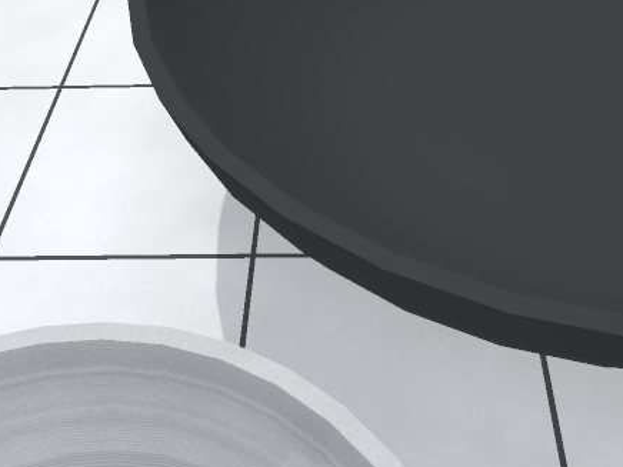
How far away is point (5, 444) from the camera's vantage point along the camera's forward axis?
114 millimetres

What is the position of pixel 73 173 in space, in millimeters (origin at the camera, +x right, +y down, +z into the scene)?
(-57, -15, 174)

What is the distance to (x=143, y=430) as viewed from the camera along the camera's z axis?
0.114 metres

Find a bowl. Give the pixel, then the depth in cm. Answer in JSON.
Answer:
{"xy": [536, 74], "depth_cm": 18.0}

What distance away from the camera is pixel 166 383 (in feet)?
0.363

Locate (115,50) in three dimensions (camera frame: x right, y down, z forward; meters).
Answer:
(-0.056, -0.052, 0.204)

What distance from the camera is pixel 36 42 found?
20.9cm

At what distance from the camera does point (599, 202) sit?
5.98 inches

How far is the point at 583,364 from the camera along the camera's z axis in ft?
0.435

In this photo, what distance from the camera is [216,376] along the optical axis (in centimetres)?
10.7

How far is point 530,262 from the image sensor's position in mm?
142
